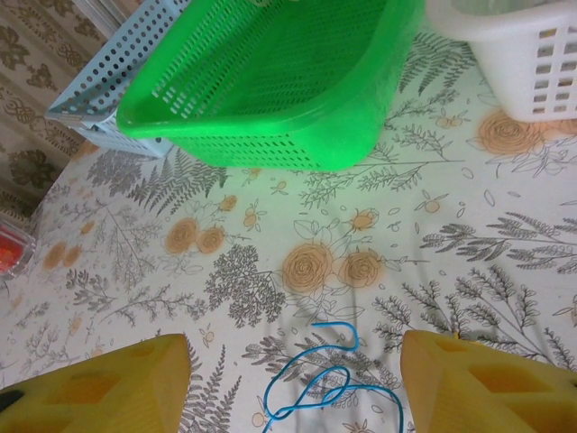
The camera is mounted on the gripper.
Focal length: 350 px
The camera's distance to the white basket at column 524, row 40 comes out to 16.3 centimetres.
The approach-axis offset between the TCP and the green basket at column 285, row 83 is 34.9 centimetres.
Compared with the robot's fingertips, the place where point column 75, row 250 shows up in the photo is higher.
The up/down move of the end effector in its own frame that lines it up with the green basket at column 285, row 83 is 4.0 centimetres up.
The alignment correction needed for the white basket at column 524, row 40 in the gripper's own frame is 10.9 centimetres right and 7.7 centimetres up.
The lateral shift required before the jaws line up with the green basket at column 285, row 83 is 0.5 centimetres left.
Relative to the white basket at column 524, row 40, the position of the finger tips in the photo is lower.
